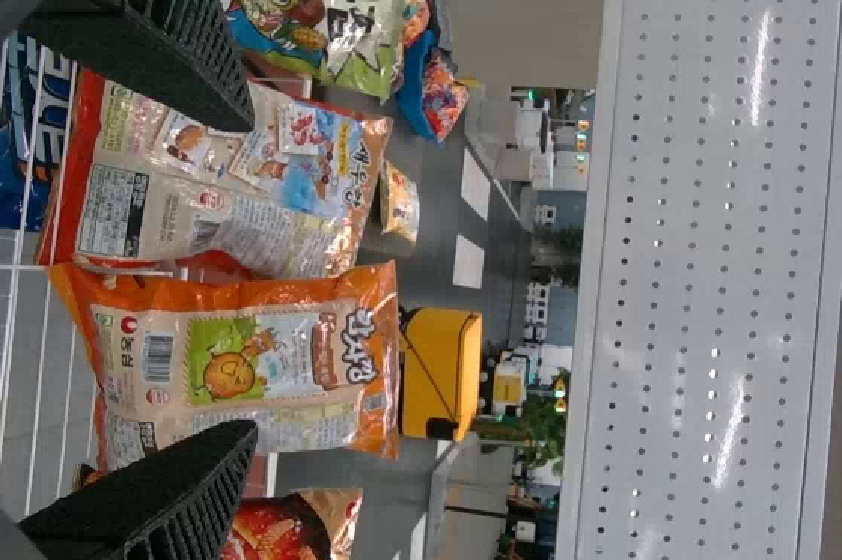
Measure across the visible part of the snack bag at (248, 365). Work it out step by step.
Physical size ≈ 20.7 cm
Opposite edges: (94, 367), (397, 365)
Size in the image = √((397 − 94)² + (367 − 365)²) = 303 px
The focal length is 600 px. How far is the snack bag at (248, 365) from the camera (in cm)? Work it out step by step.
Distance = focal length × physical size / size in the image = 600 × 20.7 / 303 = 41.0 cm
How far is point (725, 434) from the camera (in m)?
0.435
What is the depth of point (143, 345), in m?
0.387
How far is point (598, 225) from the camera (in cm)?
45.8
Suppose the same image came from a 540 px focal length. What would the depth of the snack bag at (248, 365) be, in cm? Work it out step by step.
Distance = focal length × physical size / size in the image = 540 × 20.7 / 303 = 36.9 cm
